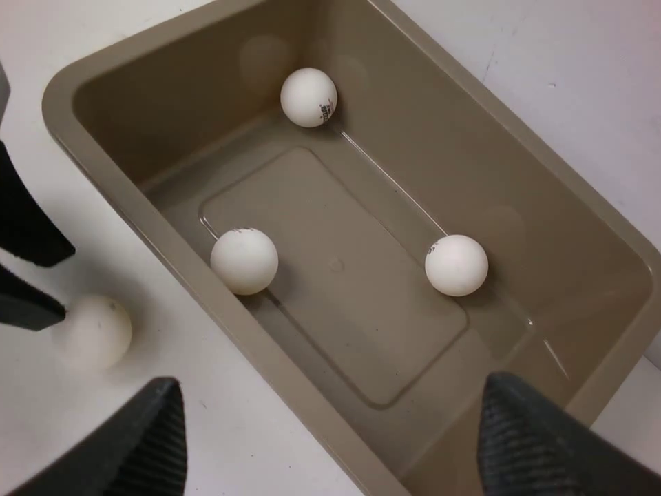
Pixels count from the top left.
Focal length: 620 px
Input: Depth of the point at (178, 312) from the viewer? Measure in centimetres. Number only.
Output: 36.8
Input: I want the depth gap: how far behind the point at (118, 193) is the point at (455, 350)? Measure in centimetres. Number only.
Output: 11.5
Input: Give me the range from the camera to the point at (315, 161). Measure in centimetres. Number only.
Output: 44.8
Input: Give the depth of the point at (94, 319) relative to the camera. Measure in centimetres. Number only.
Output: 32.4
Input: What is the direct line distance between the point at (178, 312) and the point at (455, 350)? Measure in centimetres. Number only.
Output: 17.7
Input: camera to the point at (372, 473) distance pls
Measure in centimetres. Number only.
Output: 26.1
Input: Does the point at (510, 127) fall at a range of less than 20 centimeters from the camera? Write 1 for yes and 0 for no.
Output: 0
